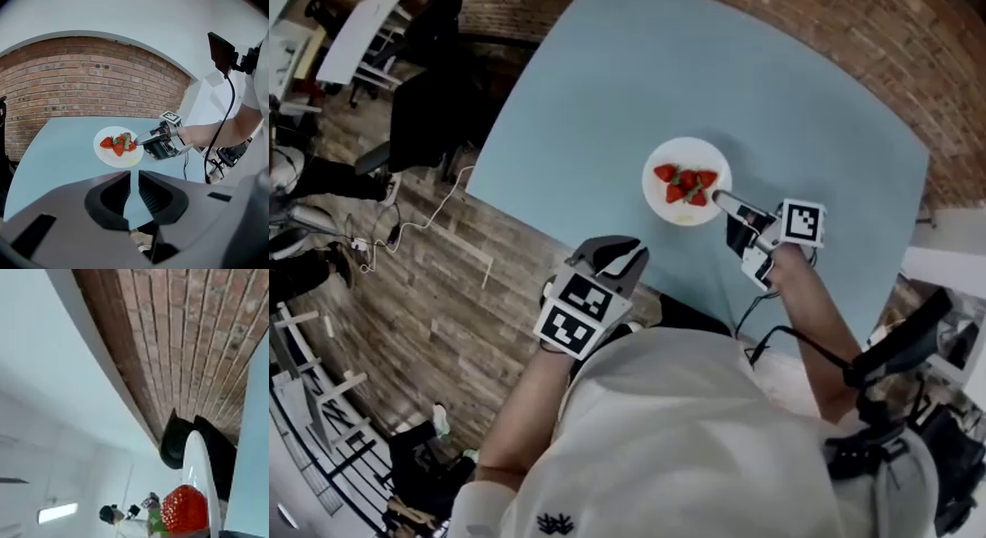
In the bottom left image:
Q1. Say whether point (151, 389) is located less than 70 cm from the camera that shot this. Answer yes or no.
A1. no

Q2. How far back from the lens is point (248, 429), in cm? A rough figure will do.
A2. approximately 43 cm

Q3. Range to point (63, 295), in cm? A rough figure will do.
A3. approximately 70 cm

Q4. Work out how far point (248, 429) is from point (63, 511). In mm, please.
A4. approximately 4240 mm

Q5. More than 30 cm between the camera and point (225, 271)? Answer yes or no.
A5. yes

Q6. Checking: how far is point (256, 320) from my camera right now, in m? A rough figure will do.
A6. approximately 0.52 m

